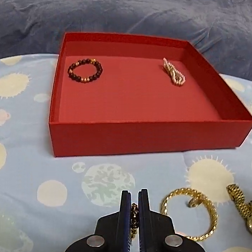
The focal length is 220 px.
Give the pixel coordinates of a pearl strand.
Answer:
(173, 77)

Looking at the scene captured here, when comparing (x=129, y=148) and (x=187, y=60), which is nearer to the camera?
(x=129, y=148)

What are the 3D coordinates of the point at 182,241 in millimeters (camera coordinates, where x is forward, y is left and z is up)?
(73, -21, -43)

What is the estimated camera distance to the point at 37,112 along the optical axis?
269mm

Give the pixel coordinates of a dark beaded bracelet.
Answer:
[84,71]

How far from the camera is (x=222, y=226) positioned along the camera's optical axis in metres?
0.191

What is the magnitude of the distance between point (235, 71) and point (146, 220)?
944 mm

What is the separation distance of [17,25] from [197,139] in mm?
757

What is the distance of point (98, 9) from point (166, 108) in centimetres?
59.1

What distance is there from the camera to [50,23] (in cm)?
70.1

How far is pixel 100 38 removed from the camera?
0.379m

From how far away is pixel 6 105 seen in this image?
0.880ft

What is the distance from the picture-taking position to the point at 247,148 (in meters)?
0.281

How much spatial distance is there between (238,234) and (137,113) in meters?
0.196

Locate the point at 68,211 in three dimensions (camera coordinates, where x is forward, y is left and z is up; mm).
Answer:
(183, 52, -76)

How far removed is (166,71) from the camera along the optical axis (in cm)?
39.6

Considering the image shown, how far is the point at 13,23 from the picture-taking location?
67.4 centimetres

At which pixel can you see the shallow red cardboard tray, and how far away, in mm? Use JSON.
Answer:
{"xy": [146, 137], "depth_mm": 227}

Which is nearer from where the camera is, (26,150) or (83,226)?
(83,226)

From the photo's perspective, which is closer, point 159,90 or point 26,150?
point 26,150
